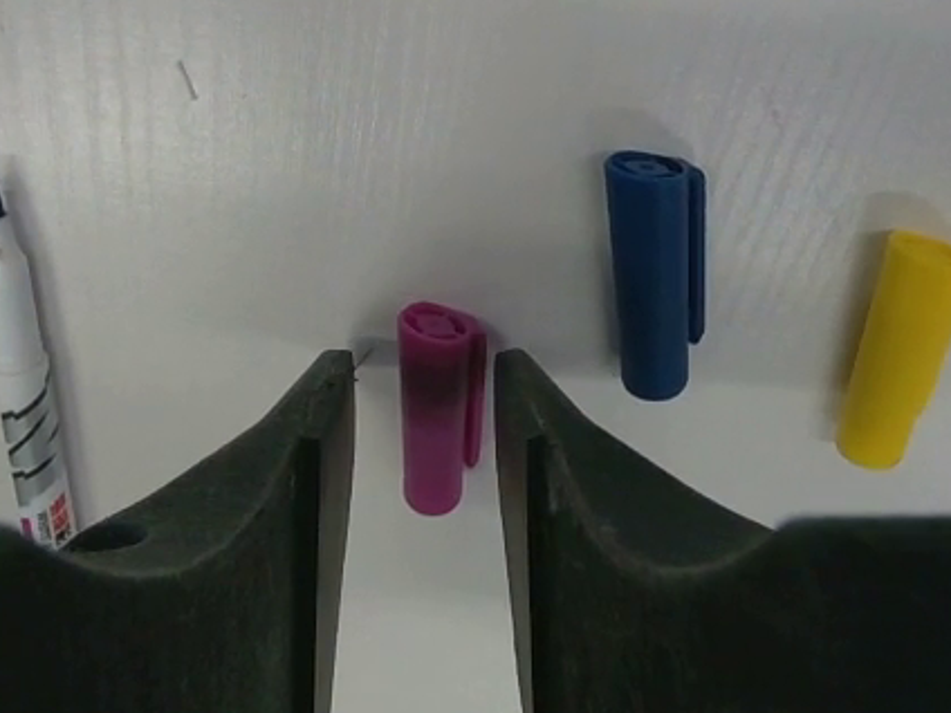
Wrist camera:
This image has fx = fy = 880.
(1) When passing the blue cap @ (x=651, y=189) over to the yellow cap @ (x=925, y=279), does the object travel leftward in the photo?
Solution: No
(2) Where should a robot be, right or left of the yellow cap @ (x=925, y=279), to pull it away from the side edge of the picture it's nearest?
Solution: Left
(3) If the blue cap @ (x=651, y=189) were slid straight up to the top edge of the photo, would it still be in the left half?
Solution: No
